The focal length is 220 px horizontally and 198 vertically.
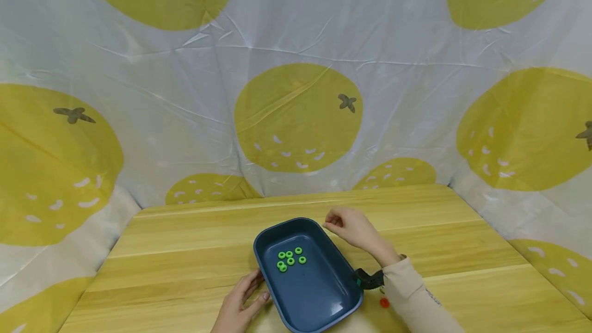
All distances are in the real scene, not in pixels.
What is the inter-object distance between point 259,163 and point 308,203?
0.206 m

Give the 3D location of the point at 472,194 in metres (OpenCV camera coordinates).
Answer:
(0.524, 0.096, 0.670)

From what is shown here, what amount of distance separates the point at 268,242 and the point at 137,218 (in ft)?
1.299

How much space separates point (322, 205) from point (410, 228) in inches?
9.52

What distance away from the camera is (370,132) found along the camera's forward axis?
60.0 centimetres

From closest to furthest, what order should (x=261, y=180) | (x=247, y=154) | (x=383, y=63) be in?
(x=383, y=63), (x=247, y=154), (x=261, y=180)

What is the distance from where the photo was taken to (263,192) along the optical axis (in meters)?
0.696

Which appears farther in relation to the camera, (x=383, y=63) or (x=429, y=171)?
(x=429, y=171)

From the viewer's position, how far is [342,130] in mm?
585

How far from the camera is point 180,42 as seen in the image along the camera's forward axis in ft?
1.290

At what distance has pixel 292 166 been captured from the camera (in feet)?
2.065

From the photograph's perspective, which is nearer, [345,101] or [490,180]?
[345,101]

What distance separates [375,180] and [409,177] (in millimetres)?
119

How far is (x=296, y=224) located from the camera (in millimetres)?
535

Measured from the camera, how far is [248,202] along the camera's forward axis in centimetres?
68.5

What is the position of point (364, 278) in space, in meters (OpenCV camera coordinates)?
(0.110, 0.222, 0.390)

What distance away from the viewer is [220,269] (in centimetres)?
50.0

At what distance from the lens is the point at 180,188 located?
0.631m

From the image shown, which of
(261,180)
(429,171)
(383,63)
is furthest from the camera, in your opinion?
(429,171)

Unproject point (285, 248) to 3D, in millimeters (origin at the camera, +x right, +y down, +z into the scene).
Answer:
(-41, 220, 533)

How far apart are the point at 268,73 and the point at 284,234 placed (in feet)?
1.350

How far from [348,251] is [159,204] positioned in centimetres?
56.6
